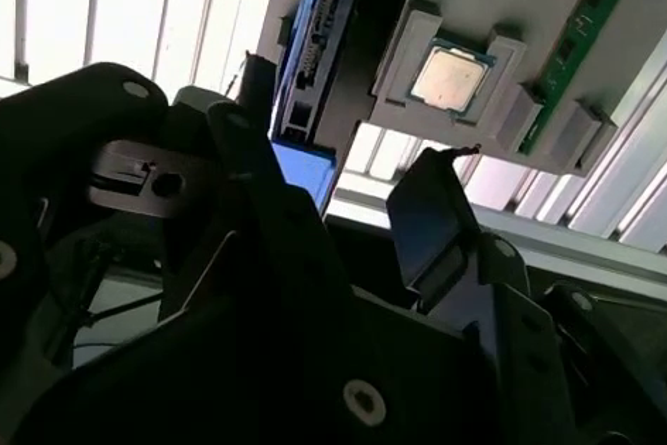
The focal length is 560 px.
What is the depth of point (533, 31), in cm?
29.6
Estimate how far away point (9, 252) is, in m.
0.06
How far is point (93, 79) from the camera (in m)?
0.10
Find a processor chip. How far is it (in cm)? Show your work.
Pixel: (450, 78)
Edges: (436, 106), (462, 53)
Size in the image = √((462 − 436)² + (106 − 53)²) = 59 px
True size ≈ 3.2 cm
Distance = focal length × true size / size in the image = 560 × 3.2 / 59 = 30.4 cm
